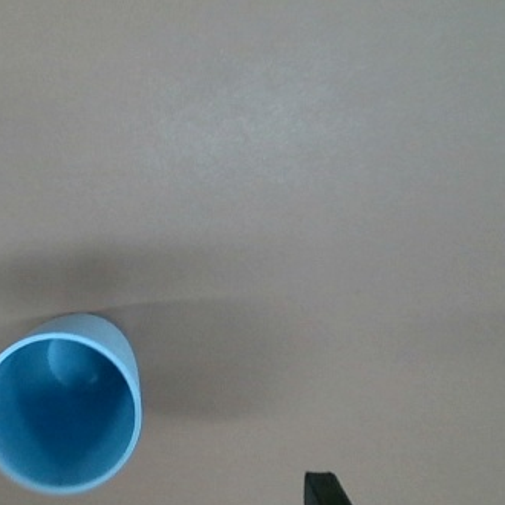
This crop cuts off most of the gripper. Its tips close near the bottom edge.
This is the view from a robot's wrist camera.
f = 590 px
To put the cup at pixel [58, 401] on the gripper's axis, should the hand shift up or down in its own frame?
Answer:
down
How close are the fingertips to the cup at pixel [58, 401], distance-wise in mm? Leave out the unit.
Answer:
207
